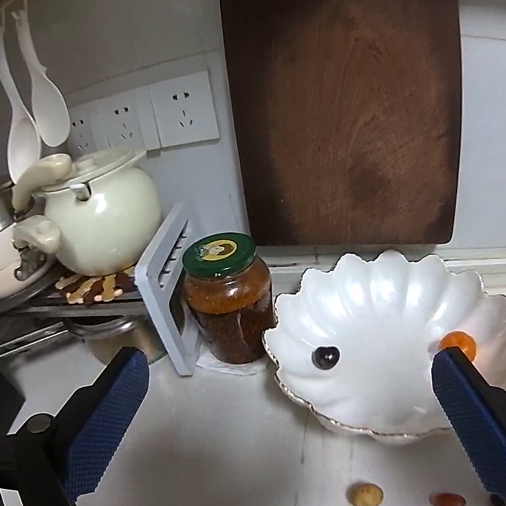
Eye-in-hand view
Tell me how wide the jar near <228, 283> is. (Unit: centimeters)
9.3 cm
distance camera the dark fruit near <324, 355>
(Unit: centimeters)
38.6 cm
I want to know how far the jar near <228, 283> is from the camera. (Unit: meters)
0.365 m
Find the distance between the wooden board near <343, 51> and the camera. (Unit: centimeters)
33.8 cm
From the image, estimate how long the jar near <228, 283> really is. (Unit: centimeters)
15.9 cm
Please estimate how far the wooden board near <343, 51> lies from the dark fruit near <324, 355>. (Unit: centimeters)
33.8 cm
